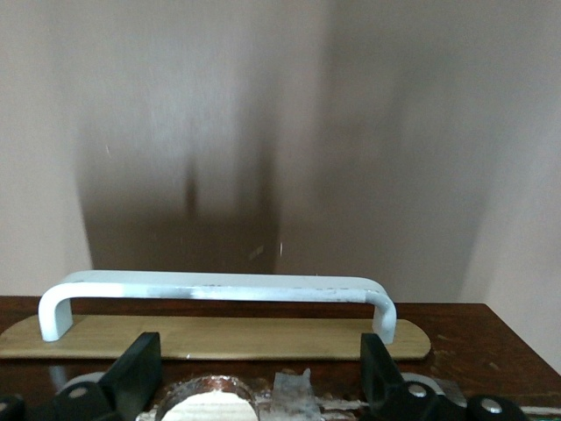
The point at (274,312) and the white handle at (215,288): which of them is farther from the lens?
point at (274,312)

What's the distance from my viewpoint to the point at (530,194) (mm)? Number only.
305

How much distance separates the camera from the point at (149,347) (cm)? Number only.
13.9

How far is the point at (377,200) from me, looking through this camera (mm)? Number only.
300

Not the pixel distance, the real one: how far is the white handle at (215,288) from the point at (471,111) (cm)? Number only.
24.9

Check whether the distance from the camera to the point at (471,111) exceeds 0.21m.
yes

